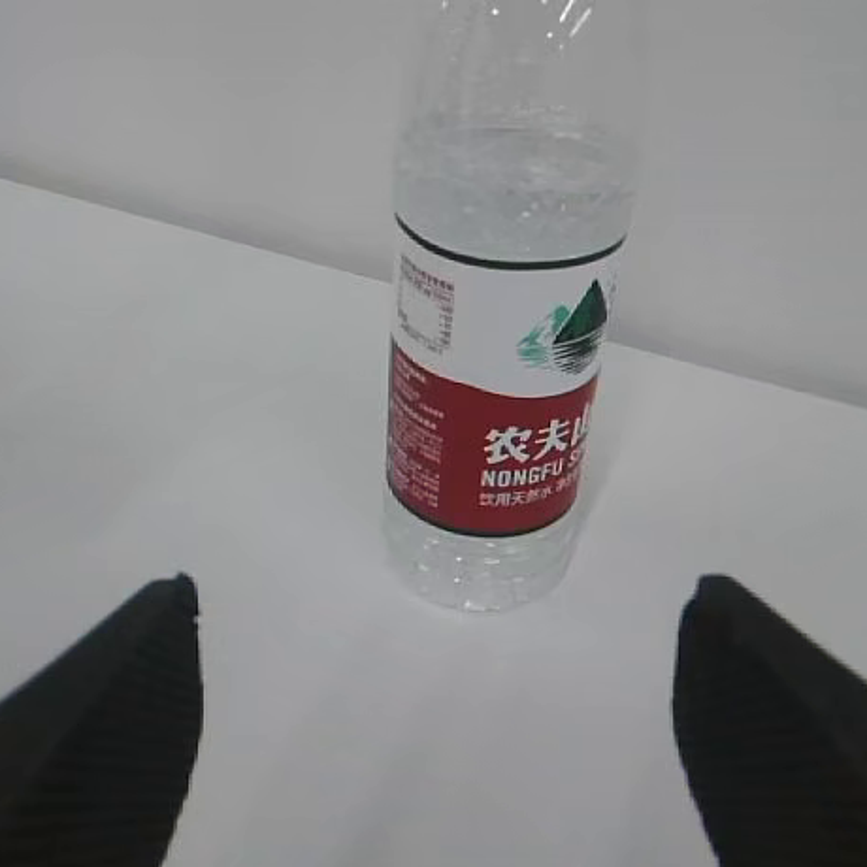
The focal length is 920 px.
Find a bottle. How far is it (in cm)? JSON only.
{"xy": [517, 146], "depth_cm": 22.6}
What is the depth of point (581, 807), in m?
0.238
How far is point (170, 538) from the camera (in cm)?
31.5
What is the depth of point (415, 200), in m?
0.237
